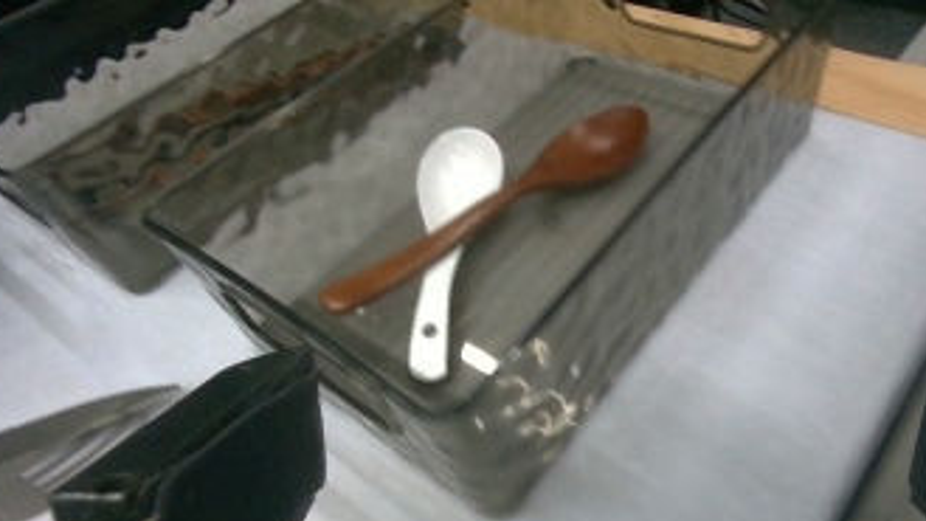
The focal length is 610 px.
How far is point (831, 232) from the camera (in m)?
0.270
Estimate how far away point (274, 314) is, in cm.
18.1
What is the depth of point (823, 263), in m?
0.260
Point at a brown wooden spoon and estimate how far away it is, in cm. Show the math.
Location: (592, 150)
Endpoints: (321, 291), (646, 122)
Size in pixels = sqrt((646 - 321)^2 + (291 - 122)^2) = 366 px
Actual size: about 17.2 cm
Depth = focal length * actual size / size in pixels = 610 * 17.2 / 366 = 28.7 cm
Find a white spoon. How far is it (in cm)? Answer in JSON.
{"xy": [460, 167], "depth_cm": 29.2}
